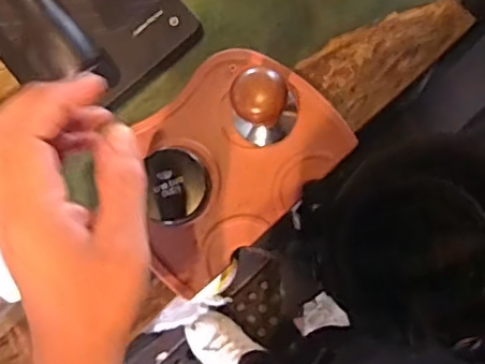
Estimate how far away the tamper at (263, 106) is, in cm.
50.8
